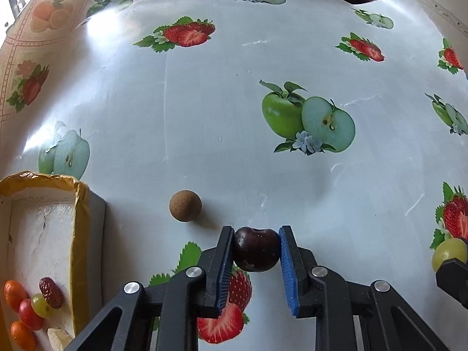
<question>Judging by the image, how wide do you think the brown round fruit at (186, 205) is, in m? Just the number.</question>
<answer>0.022</answer>
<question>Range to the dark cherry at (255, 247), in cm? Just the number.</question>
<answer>10.5</answer>
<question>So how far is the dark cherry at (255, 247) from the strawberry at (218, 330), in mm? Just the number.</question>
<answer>73</answer>
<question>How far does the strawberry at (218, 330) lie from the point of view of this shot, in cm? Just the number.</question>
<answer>11.4</answer>
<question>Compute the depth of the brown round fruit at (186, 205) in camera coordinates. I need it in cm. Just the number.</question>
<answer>13.0</answer>
